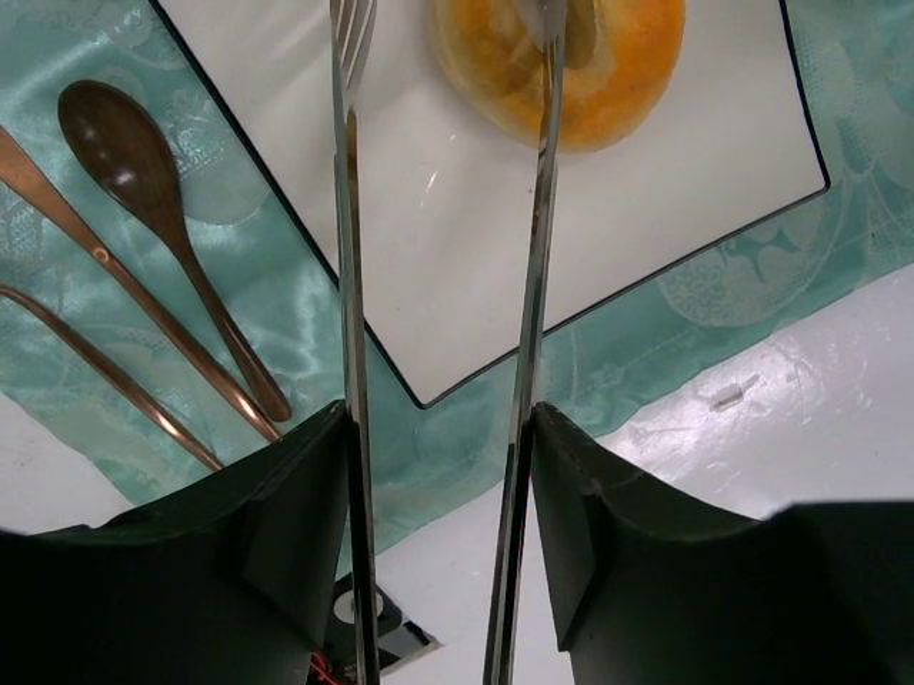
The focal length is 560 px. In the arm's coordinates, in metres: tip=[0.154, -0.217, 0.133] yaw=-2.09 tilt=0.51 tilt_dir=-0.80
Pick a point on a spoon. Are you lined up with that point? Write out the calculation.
Spoon: pixel (122, 134)
Where the gripper would land: (411, 290)
Offset right in the image ≈ -0.105 m
Offset up in the image ≈ 0.068 m
Image right, in the arm's axes = (cos(yaw), sin(yaw)) = (cos(-2.09), sin(-2.09)) = (-0.496, -0.868)
Image up, in the arm's axes = (-sin(yaw), cos(yaw)) = (0.868, -0.496)
Move = offset right · image right + offset up · image up = -0.105 · (-0.496, -0.868) + 0.068 · (0.868, -0.496) = (0.111, 0.057) m
Target = tip + move = (0.154, -0.217) + (0.111, 0.057) = (0.265, -0.160) m
Length of the move = √(0.111² + 0.057²) = 0.125 m
Lined up (within 0.02 m)? 0.125 ≥ 0.02, so no
